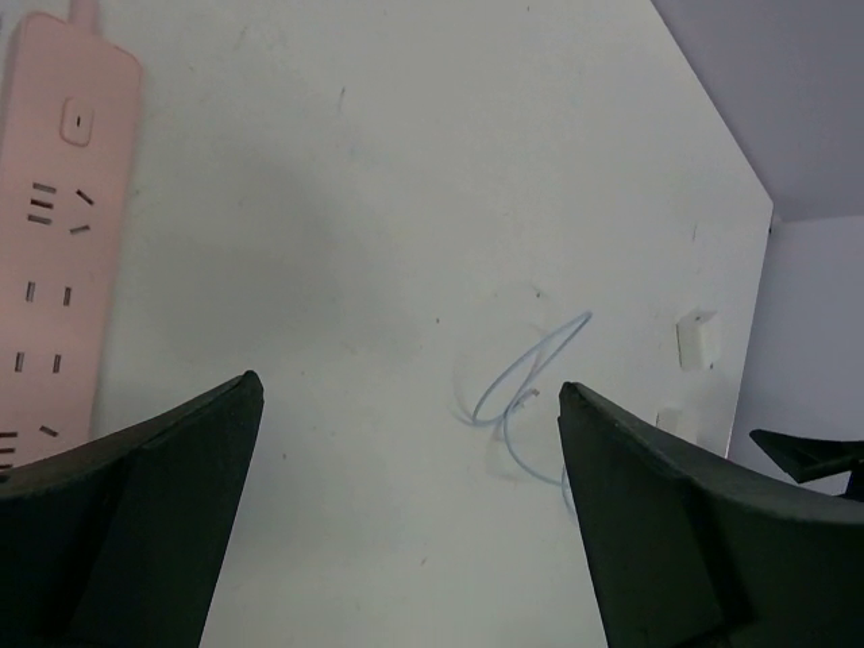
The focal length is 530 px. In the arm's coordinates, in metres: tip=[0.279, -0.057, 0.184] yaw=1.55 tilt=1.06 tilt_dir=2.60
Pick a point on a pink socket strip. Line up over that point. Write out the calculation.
Pink socket strip: pixel (68, 243)
Where the gripper would land: (202, 352)
Offset right in the picture ≈ -0.063 m
Offset up in the picture ≈ 0.049 m
Picture right, in the arm's axes = (cos(yaw), sin(yaw)) = (cos(1.55), sin(1.55)) = (0.021, 1.000)
Picture up, in the arm's axes = (-sin(yaw), cos(yaw)) = (-1.000, 0.021)
Move = offset right × picture right + offset up × picture up = -0.063 × (0.021, 1.000) + 0.049 × (-1.000, 0.021) = (-0.050, -0.062) m
Target = tip + move = (0.279, -0.057) + (-0.050, -0.062) = (0.229, -0.119) m
Length of the move = √((-0.050)² + (-0.062)²) = 0.080 m
Lined up before moving (within 0.02 m)? 0.080 ≥ 0.02, so no
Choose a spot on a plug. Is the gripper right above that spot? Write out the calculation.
Plug: pixel (524, 396)
Where the gripper would land: (202, 352)
Offset right in the picture ≈ 0.267 m
Offset up in the picture ≈ -0.047 m
Picture right, in the arm's axes = (cos(yaw), sin(yaw)) = (cos(1.55), sin(1.55)) = (0.021, 1.000)
Picture up, in the arm's axes = (-sin(yaw), cos(yaw)) = (-1.000, 0.021)
Move = offset right × picture right + offset up × picture up = 0.267 × (0.021, 1.000) + (-0.047) × (-1.000, 0.021) = (0.053, 0.266) m
Target = tip + move = (0.279, -0.057) + (0.053, 0.266) = (0.332, 0.209) m
Length of the move = √(0.053² + 0.266²) = 0.271 m
Lined up (within 0.02 m)? 0.271 ≥ 0.02, so no
